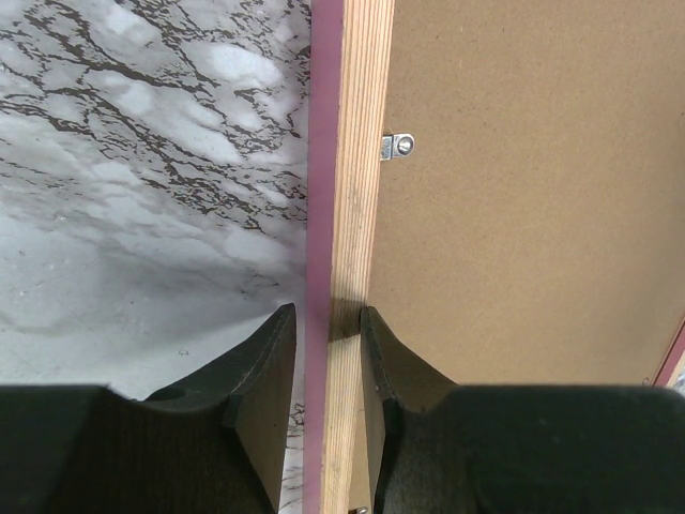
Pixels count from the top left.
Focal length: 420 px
With the gripper as reference, the small silver turn clip at pixel (396,146) sits to the right.
Along where the gripper points, the separation between its tips and the small silver turn clip at pixel (396,146) is 1.6 inches.
